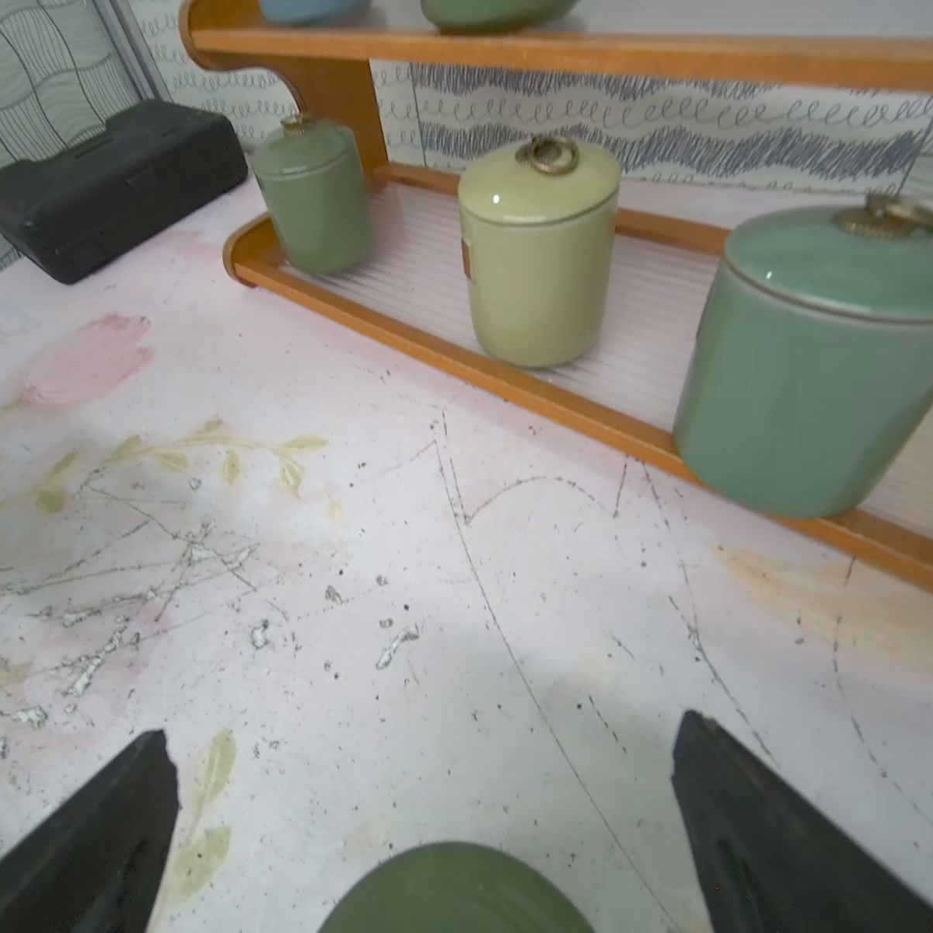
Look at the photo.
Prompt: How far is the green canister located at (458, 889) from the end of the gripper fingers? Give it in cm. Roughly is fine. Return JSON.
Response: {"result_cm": 4}

